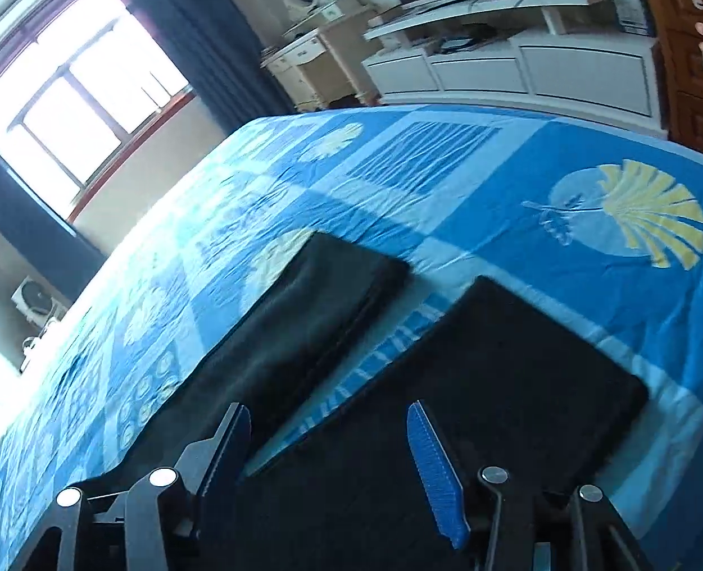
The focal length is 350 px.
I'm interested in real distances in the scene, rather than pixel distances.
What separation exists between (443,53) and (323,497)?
1606 millimetres

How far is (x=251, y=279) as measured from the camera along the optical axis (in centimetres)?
38.8

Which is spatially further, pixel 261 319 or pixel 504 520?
pixel 261 319

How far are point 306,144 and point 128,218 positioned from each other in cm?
270.1

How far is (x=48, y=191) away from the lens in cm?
212.0

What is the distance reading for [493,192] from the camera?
279mm

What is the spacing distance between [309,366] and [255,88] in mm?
3049

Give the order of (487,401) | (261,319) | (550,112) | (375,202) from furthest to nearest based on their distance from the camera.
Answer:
(550,112) > (375,202) > (261,319) > (487,401)

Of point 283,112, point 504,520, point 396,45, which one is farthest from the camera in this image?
point 283,112

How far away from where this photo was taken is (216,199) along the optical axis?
0.750 meters

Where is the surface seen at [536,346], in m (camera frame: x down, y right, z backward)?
(0.031, 0.103, -0.170)

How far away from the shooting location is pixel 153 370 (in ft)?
1.261

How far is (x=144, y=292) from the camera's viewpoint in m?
0.622

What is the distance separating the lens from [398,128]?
1.572 feet

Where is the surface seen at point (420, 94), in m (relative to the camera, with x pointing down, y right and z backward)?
(-0.976, 0.358, -1.537)

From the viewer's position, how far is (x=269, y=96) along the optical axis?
8.737 ft

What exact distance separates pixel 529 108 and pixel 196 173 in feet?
4.300

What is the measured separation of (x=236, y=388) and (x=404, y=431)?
14.5 centimetres

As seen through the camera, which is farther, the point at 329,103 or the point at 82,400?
the point at 329,103

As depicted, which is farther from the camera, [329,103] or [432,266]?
[329,103]

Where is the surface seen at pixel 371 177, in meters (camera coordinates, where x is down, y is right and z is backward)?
(-0.131, 0.025, -0.404)

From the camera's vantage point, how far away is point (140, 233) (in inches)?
44.23

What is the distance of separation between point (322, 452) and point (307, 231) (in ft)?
0.857
